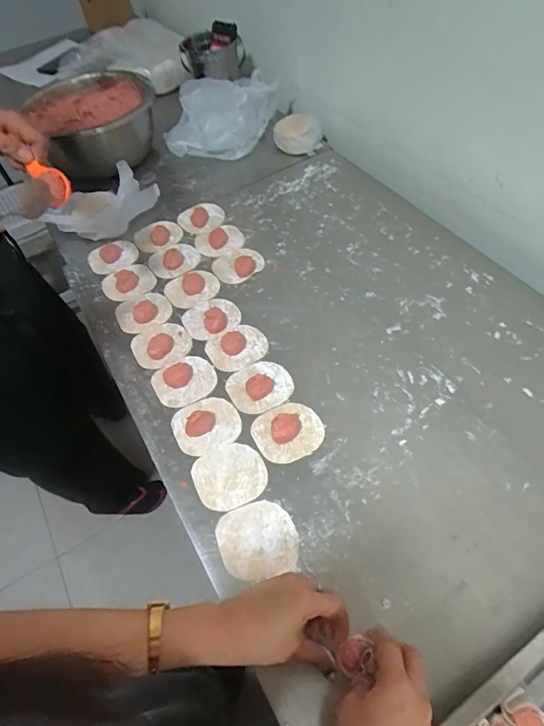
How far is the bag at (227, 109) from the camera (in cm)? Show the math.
Edge pixels: (168, 149), (277, 80)
Physical size: about 28.6 cm
Size in pixels = sqrt((277 - 168)^2 + (149 - 80)^2) = 129 px
Focal length: about 430 px
Distance = focal length * physical size / size in pixels = 430 * 28.6 / 129 = 95.3 cm
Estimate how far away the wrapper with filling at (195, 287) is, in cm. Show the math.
Edge pixels: (168, 299), (217, 278)
Physical size: about 9.1 cm
Size in pixels = sqrt((217 - 168)^2 + (299 - 278)^2) = 53 px
Distance = focal length * physical size / size in pixels = 430 * 9.1 / 53 = 73.8 cm
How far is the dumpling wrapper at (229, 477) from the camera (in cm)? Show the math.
Edge pixels: (195, 490), (265, 463)
Physical size: about 9.2 cm
Size in pixels = sqrt((265 - 195)^2 + (490 - 463)^2) = 75 px
Distance = focal length * physical size / size in pixels = 430 * 9.2 / 75 = 52.7 cm
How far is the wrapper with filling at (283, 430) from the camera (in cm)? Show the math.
Edge pixels: (258, 449), (320, 418)
Physical size: about 8.9 cm
Size in pixels = sqrt((320 - 258)^2 + (449 - 418)^2) = 69 px
Distance = focal length * physical size / size in pixels = 430 * 8.9 / 69 = 55.5 cm
